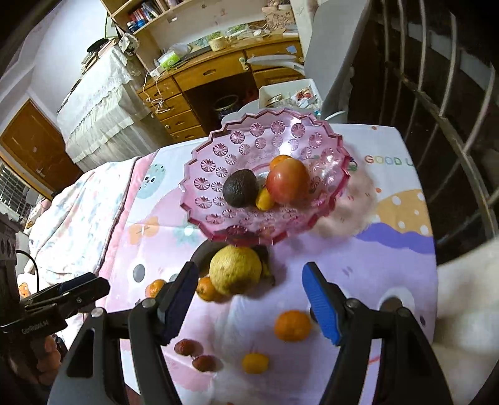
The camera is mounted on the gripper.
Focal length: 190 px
Not the length, the width: how wide is the dark avocado at (239, 192)? Report lengths in inches.
~2 inches.

How far is the bigger orange at (293, 325) located from the dark avocado at (239, 192)? Report lengths in inches.
~8 inches.

